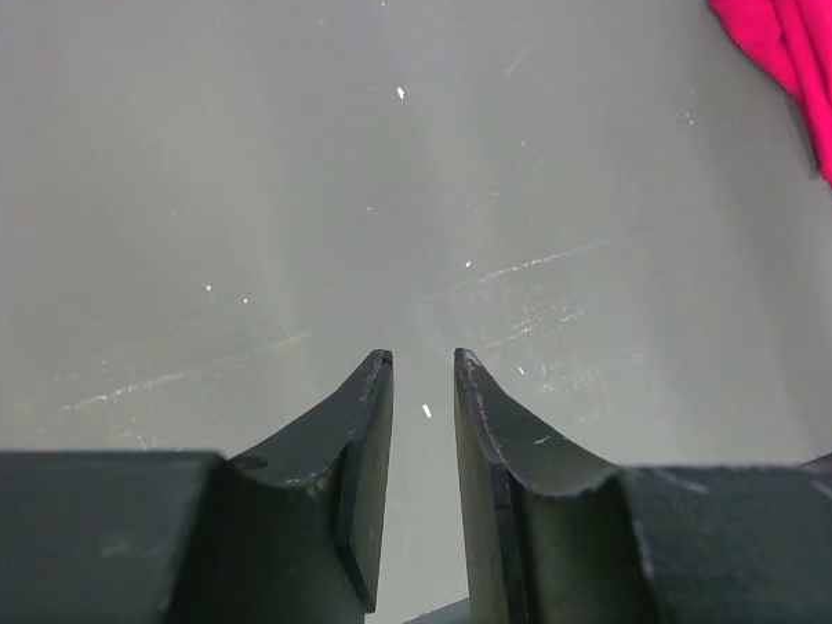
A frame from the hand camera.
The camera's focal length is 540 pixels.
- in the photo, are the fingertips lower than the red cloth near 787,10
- yes
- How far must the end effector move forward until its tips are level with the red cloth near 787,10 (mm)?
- ~256 millimetres
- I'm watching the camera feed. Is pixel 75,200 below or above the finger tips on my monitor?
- above
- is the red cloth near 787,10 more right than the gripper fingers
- yes
